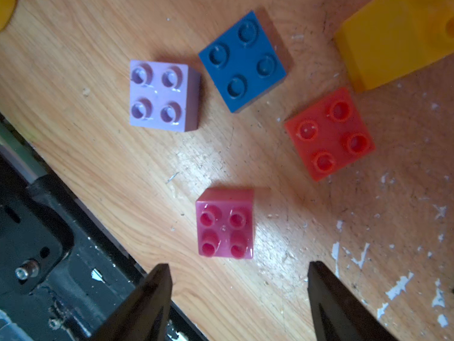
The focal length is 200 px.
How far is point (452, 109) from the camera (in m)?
0.104
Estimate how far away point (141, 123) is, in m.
0.109
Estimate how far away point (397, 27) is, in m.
0.081
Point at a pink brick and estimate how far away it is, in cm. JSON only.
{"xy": [224, 223], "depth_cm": 10.9}
